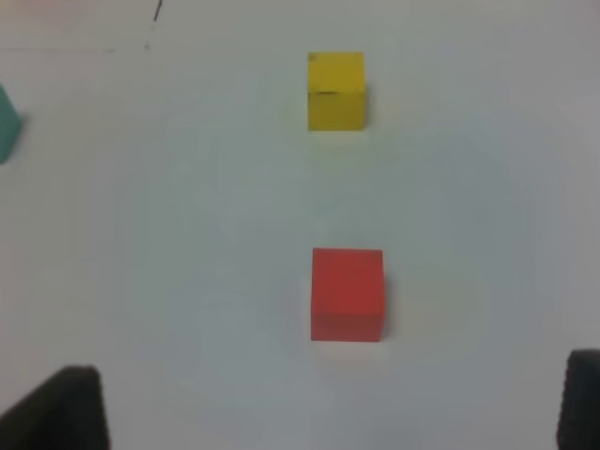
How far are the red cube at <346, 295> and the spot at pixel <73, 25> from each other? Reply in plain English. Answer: It's about 35.5 cm.
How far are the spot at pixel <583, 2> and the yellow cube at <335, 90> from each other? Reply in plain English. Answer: It's about 26.8 cm.
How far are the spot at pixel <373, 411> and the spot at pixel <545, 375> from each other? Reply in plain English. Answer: It's about 10.0 cm.
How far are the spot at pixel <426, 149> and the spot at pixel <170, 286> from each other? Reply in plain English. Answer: It's about 20.5 cm.
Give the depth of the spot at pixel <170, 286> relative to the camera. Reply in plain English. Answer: 40.3 cm.
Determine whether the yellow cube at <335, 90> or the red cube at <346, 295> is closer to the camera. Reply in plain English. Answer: The closer one is the red cube.
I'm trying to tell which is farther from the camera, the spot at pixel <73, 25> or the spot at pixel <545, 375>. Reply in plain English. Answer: Farther: the spot at pixel <73, 25>
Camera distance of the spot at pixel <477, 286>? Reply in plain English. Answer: Approximately 40.2 cm.
